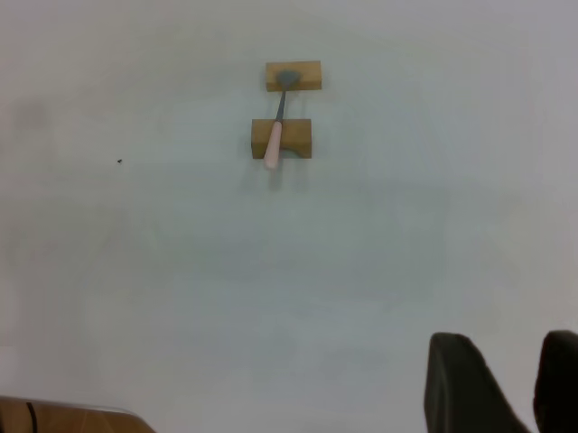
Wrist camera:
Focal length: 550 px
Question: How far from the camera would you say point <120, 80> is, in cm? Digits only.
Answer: 62.2

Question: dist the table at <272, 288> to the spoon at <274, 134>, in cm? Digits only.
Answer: 15.2

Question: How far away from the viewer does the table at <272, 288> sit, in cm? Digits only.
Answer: 50.0

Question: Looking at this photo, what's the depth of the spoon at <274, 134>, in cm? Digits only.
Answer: 54.1

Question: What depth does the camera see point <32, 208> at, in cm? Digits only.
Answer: 54.4

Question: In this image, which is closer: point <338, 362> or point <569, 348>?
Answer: point <569, 348>

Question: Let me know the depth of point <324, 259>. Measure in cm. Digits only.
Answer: 51.3

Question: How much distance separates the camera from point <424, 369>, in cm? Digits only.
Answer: 46.4

